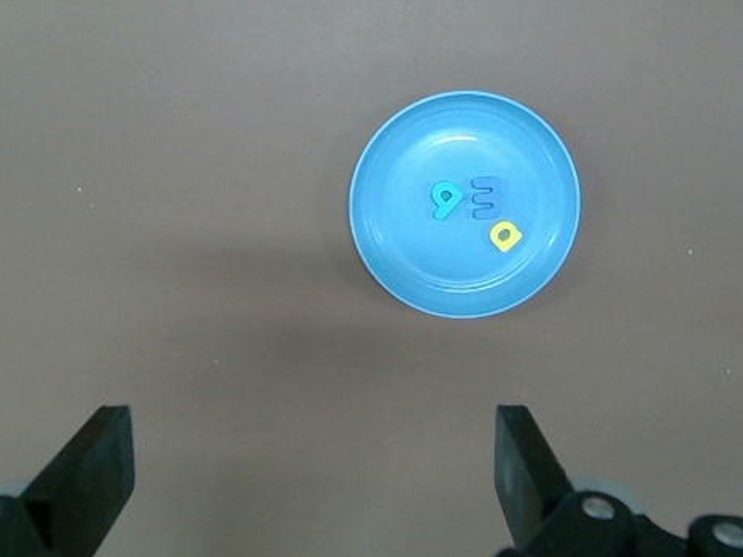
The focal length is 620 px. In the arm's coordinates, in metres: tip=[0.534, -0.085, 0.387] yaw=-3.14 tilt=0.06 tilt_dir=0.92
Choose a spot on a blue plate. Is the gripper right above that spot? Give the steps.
Blue plate: pixel (414, 252)
Where the gripper would land: (360, 199)
Error right in the image ≈ 0.047 m
Error up in the image ≈ -0.049 m
Image right, in the arm's axes = (cos(yaw), sin(yaw)) = (cos(-3.14), sin(-3.14)) = (-1.000, -0.002)
Image up, in the arm's axes = (-sin(yaw), cos(yaw)) = (0.002, -1.000)
Move = error right × image right + error up × image up = 0.047 × (-1.000, -0.002) + (-0.049) × (0.002, -1.000) = (-0.047, 0.049) m
Goal = tip + move = (0.534, -0.085) + (-0.047, 0.049) = (0.487, -0.036) m
Distance to move = √((-0.047)² + 0.049²) = 0.068 m
Lined up (within 0.02 m)? 0.068 ≥ 0.02, so no
